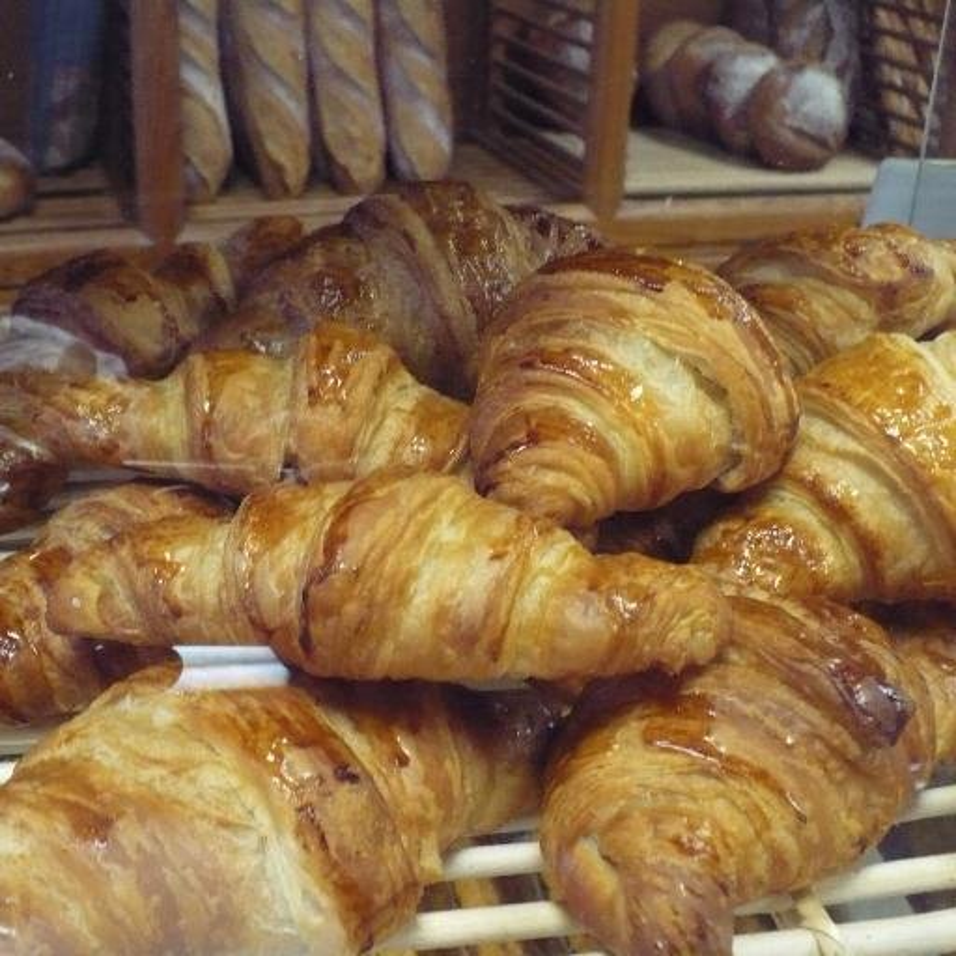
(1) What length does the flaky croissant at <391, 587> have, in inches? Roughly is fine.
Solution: About 6 inches
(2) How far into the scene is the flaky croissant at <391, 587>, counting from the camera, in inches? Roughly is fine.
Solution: About 19 inches
